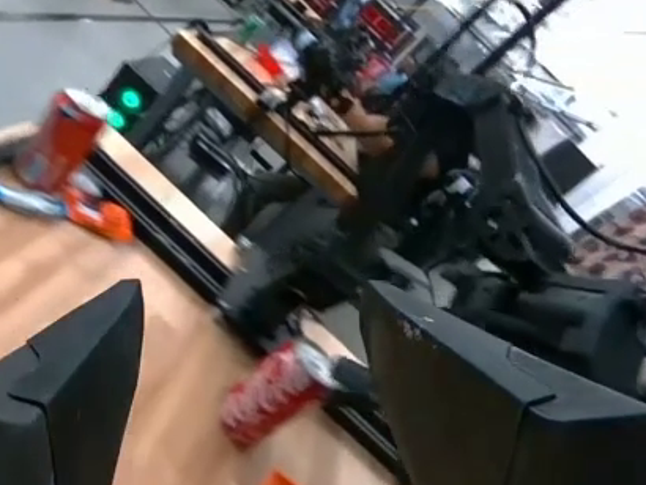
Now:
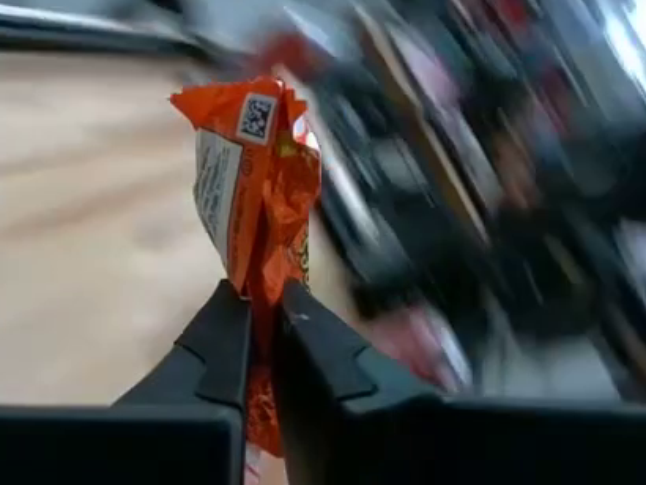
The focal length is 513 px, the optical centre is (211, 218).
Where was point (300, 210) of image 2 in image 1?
moved
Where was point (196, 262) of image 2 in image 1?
hidden
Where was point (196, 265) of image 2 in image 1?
hidden
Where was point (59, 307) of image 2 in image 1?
out of view
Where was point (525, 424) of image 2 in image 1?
on the gripper
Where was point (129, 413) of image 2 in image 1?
on the gripper
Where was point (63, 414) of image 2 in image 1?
on the gripper
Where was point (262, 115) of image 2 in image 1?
moved
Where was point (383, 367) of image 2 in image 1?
on the gripper
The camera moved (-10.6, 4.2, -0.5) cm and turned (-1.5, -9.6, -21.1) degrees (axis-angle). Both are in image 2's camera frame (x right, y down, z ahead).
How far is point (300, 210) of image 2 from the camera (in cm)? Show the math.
Match in image 1: it moved, so can't triangulate
Depth by eye ≈ 9.4 cm
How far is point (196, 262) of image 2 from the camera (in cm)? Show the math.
Match in image 1: hidden, so can't triangulate
Depth by eye ≈ 45.1 cm
